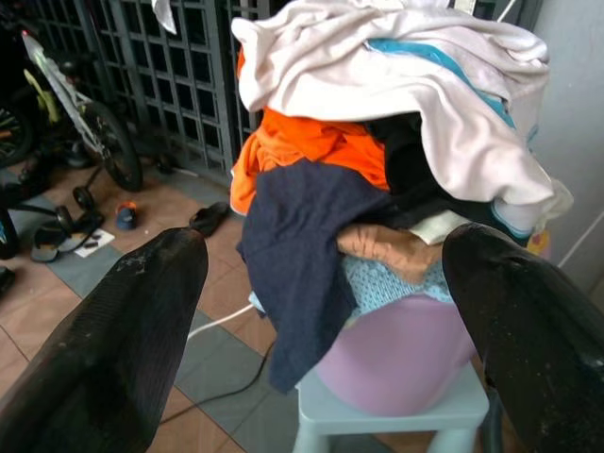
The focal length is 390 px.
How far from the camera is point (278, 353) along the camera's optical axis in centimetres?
38.8

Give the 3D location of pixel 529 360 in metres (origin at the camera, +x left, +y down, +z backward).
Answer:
(-0.039, 0.024, -0.068)

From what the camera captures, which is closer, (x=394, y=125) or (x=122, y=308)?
(x=122, y=308)

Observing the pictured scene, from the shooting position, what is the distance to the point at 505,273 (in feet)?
0.238

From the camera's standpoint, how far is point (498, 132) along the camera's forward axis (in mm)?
300

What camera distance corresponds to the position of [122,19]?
1.460 m

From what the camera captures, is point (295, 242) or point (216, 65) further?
point (216, 65)

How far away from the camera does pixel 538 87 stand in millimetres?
389

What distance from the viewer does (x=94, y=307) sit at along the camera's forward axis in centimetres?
6.3

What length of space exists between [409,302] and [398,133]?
6.01 inches

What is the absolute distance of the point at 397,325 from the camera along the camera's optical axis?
40.5 centimetres

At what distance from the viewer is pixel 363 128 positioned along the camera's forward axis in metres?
0.344

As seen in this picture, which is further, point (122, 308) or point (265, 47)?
point (265, 47)

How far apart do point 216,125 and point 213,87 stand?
0.452 ft

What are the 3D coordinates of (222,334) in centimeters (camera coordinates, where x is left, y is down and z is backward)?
(22.5, 29.2, -103.3)

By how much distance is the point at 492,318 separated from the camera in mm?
78

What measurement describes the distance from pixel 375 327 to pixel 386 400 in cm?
19.7

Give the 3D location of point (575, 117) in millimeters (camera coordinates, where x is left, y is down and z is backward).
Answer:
(-588, -236, -848)

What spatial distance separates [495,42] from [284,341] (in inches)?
13.85

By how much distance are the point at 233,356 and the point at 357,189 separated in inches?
30.45

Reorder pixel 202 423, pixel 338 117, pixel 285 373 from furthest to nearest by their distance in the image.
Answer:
pixel 202 423, pixel 285 373, pixel 338 117

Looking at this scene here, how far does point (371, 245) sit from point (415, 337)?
149 millimetres

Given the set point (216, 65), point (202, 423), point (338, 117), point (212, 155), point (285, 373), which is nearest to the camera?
point (338, 117)
